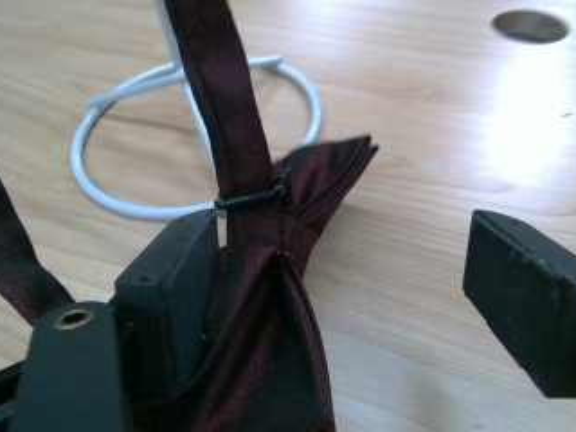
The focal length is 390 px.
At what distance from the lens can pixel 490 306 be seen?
0.088m

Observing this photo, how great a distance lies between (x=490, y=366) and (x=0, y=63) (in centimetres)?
35.5

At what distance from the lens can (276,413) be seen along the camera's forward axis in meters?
0.104

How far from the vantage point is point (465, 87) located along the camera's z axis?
0.223 meters

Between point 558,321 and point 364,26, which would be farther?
point 364,26

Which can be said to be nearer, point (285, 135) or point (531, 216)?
point (531, 216)

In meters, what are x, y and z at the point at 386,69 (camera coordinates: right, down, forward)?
(0.062, -0.092, 0.241)

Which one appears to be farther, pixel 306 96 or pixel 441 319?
pixel 306 96

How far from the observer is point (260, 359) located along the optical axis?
0.117 meters

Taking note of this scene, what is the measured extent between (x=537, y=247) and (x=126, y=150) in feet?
0.657

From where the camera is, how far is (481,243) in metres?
0.091

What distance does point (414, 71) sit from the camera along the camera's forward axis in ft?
0.777

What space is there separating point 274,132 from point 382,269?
0.327 feet

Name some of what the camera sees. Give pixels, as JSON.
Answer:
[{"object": "dark red bow tie", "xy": [292, 270]}]

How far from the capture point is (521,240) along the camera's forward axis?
79 mm

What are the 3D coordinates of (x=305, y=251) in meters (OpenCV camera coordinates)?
(0.007, 0.014, 0.159)

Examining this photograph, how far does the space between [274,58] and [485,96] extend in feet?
0.417

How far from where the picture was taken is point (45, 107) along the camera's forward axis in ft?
0.818
